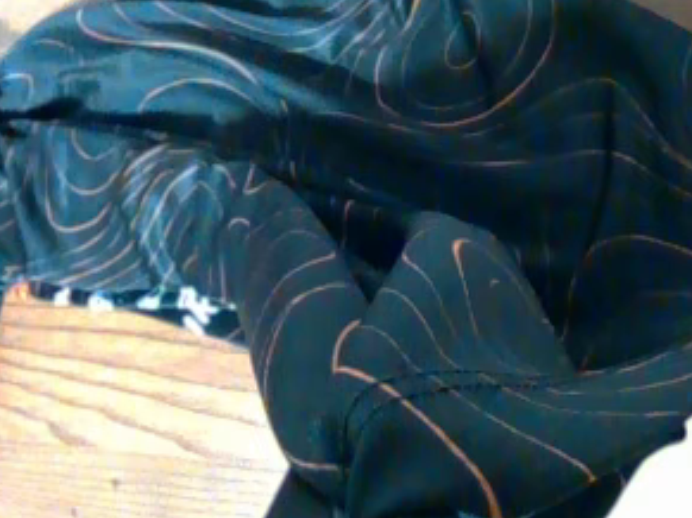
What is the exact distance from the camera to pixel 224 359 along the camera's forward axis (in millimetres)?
369

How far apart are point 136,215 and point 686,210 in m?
0.233

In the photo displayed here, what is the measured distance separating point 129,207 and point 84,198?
32 millimetres

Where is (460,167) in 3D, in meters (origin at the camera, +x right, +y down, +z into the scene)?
(0.043, -0.035, 0.292)

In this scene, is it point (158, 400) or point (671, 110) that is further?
point (158, 400)

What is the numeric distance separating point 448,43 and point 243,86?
95mm

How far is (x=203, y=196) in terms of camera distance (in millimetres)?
331

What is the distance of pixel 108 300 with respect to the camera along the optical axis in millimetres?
400

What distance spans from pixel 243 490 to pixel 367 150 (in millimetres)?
172

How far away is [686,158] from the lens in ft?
0.840

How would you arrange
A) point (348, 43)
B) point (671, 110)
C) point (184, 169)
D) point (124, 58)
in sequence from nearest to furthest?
point (671, 110) < point (348, 43) < point (184, 169) < point (124, 58)

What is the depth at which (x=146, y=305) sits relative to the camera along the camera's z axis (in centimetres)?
38.2

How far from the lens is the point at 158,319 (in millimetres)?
388

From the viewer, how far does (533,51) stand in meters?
0.276

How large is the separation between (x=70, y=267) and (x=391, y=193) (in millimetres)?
178

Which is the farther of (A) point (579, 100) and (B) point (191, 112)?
(B) point (191, 112)

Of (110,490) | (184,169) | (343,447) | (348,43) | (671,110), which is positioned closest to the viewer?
(343,447)

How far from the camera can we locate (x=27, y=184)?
398 millimetres

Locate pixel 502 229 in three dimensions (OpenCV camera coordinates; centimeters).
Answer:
(5.8, -1.1, 28.6)

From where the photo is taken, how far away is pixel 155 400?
0.393 metres

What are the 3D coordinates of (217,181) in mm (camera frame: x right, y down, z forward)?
(-55, -33, 329)

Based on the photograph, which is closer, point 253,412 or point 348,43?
point 348,43

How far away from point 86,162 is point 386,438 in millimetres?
322
